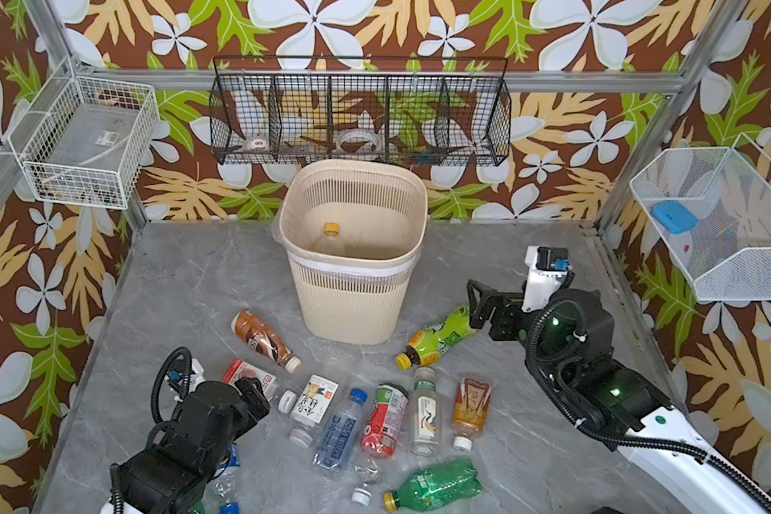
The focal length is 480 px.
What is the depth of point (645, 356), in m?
1.021
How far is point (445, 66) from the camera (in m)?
0.940
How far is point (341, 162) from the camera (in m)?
0.920
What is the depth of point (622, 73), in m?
0.948
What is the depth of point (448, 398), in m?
0.929
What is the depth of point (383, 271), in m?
0.799
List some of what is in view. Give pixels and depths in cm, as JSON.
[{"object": "amber tea bottle", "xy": [472, 397], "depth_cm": 87.6}, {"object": "clear blue cap water bottle", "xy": [334, 447], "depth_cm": 82.1}, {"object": "white wire basket", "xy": [85, 141], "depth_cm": 86.3}]
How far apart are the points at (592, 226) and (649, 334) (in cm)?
31.0
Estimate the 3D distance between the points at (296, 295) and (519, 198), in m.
0.633
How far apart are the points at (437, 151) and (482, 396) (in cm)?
48.1
